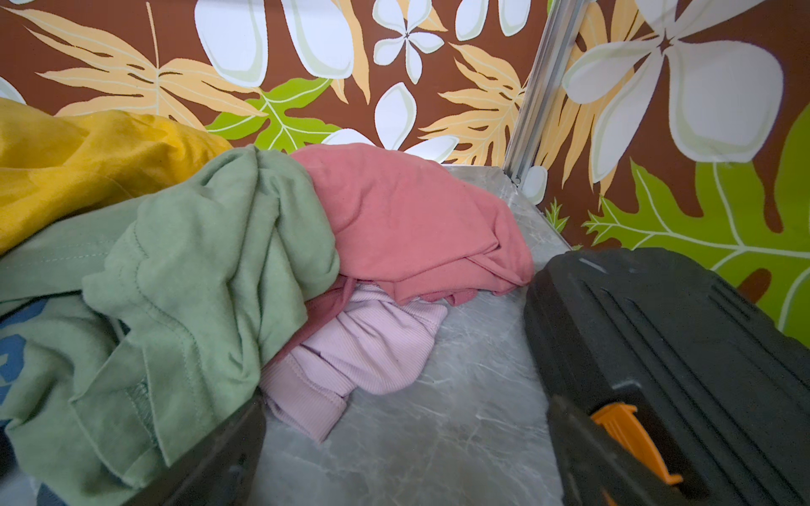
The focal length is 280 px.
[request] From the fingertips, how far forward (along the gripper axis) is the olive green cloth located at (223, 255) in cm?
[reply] 6.4 centimetres
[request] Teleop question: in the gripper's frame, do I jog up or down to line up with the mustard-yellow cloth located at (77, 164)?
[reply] Up
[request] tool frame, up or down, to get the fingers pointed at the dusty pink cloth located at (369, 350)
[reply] Down
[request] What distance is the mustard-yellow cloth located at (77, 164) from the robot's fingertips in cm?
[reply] 23.6 centimetres
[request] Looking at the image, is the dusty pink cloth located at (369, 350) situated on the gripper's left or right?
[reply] Left
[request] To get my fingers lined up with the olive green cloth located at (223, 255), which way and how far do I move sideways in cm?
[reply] Left 8.7 centimetres
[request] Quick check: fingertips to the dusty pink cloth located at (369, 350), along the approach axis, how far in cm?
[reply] 8.4 centimetres
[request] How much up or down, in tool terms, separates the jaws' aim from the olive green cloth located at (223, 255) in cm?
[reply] Up 2.3 centimetres
